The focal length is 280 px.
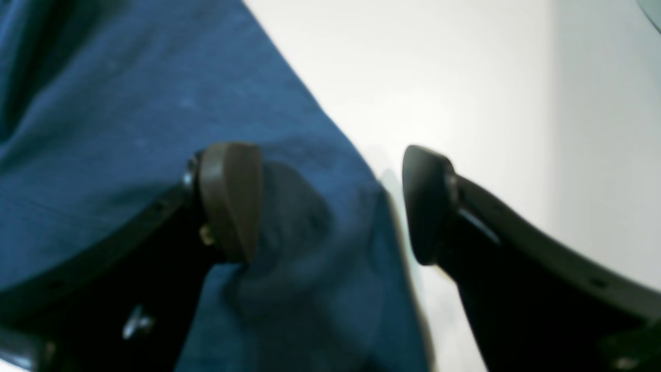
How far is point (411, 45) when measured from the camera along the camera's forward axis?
0.137 m

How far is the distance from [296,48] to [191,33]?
5.1cm

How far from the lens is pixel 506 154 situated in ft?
0.418

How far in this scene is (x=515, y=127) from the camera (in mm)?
130

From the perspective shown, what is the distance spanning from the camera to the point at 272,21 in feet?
0.450

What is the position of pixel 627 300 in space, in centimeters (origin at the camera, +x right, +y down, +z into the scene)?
(4.9, 1.9, 4.6)

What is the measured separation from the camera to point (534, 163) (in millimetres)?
127

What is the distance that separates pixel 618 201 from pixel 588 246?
0.027 metres

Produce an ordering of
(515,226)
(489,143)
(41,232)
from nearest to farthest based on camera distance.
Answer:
(515,226)
(41,232)
(489,143)

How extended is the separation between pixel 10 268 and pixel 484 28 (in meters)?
0.225

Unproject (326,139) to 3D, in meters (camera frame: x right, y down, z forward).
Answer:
(-0.002, -0.021, 0.126)

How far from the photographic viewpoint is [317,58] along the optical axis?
134 millimetres

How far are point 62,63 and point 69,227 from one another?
7.5cm

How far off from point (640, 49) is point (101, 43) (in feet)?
0.880

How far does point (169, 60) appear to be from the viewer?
133mm

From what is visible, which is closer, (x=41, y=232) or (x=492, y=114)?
(x=41, y=232)

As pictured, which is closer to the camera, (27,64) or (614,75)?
(27,64)

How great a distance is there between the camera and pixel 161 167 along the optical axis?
0.358 ft

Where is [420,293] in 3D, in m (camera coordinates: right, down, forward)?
(0.035, 0.042, 0.110)

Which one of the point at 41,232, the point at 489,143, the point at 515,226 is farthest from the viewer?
the point at 489,143

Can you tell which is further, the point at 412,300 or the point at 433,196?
the point at 412,300

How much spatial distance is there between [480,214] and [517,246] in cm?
1.2

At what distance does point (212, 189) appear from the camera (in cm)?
7.4
